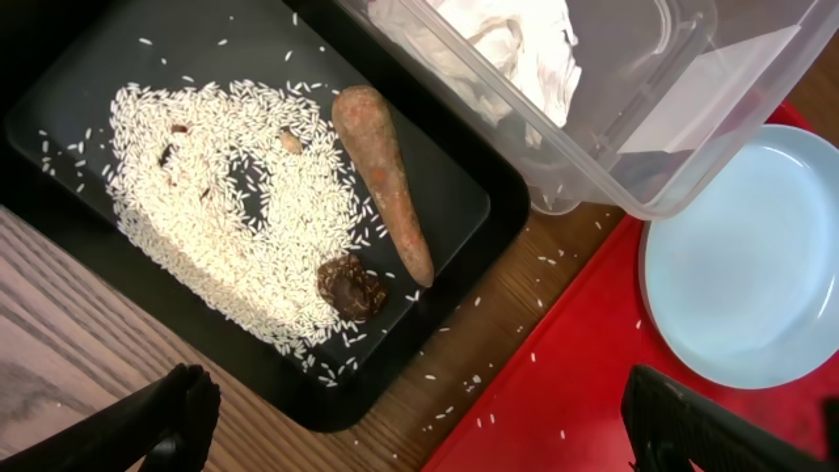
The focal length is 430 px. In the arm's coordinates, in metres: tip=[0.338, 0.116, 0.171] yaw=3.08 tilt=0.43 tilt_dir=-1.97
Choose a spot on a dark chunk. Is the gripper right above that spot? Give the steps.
Dark chunk: pixel (350, 289)
Going straight down, the gripper lands at: (377, 277)
Offset right in the image ≈ -0.017 m
Offset up in the image ≈ -0.003 m
Image right, in the arm's axes = (cos(yaw), sin(yaw)) = (cos(3.08), sin(3.08)) = (-0.998, 0.062)
Image up, in the arm's axes = (-sin(yaw), cos(yaw)) = (-0.062, -0.998)
Move = offset right · image right + offset up · image up = -0.017 · (-0.998, 0.062) + (-0.003) · (-0.062, -0.998) = (0.017, 0.002) m
New position = tip + move = (0.338, 0.116) + (0.017, 0.002) = (0.355, 0.118) m
Distance to move = √(0.017² + 0.002²) = 0.017 m
Lined up (within 0.02 m)? 0.017 < 0.02, so yes
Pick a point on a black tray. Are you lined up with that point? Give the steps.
Black tray: pixel (467, 188)
Going straight down, the gripper lands at: (377, 277)
Offset right in the image ≈ 0.059 m
Offset up in the image ≈ 0.058 m
Image right, in the arm's axes = (cos(yaw), sin(yaw)) = (cos(3.08), sin(3.08)) = (-0.998, 0.062)
Image up, in the arm's axes = (-sin(yaw), cos(yaw)) = (-0.062, -0.998)
Move = offset right · image right + offset up · image up = 0.059 · (-0.998, 0.062) + 0.058 · (-0.062, -0.998) = (-0.062, -0.054) m
New position = tip + move = (0.338, 0.116) + (-0.062, -0.054) = (0.276, 0.062) m
Distance to move = √((-0.062)² + (-0.054)²) = 0.082 m
Lined up (within 0.02 m)? 0.082 ≥ 0.02, so no
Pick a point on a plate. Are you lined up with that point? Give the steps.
Plate: pixel (741, 256)
Going straight down, the gripper lands at: (377, 277)
Offset right in the image ≈ 0.266 m
Offset up in the image ≈ 0.011 m
Image right, in the arm's axes = (cos(yaw), sin(yaw)) = (cos(3.08), sin(3.08)) = (-0.998, 0.062)
Image up, in the arm's axes = (-sin(yaw), cos(yaw)) = (-0.062, -0.998)
Move = offset right · image right + offset up · image up = 0.266 · (-0.998, 0.062) + 0.011 · (-0.062, -0.998) = (-0.266, 0.006) m
New position = tip + move = (0.338, 0.116) + (-0.266, 0.006) = (0.072, 0.122) m
Distance to move = √((-0.266)² + 0.006²) = 0.266 m
Lined up (within 0.02 m)? 0.266 ≥ 0.02, so no
